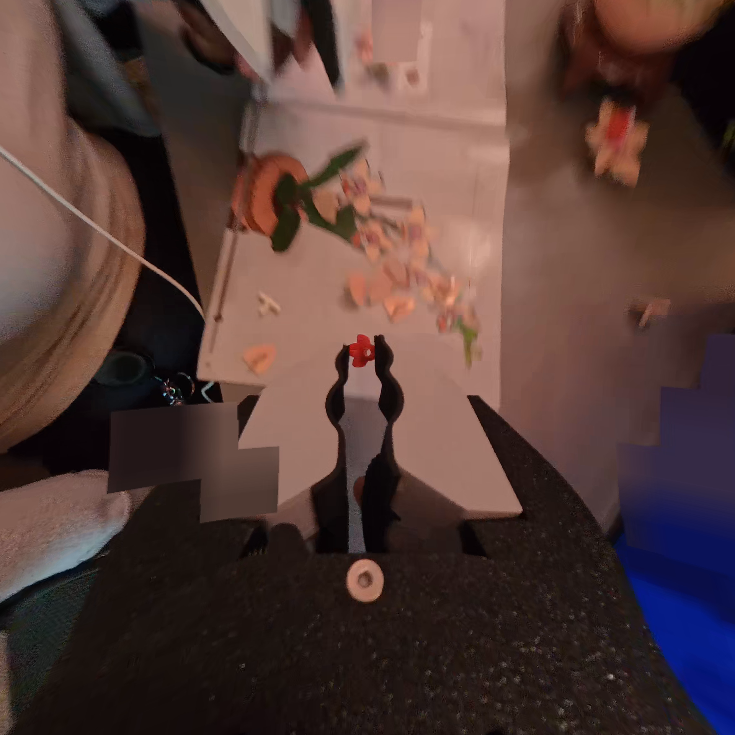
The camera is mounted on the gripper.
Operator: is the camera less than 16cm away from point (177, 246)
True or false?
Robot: false
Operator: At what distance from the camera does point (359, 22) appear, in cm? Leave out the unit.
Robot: 23.4
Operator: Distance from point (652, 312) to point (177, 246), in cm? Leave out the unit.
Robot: 33.5
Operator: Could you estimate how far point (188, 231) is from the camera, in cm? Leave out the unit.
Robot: 19.3
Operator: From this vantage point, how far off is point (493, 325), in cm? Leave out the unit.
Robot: 19.1
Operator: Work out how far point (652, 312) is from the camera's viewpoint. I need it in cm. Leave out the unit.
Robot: 19.1
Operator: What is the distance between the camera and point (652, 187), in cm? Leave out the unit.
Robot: 21.8
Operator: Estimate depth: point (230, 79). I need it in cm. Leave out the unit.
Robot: 21.8
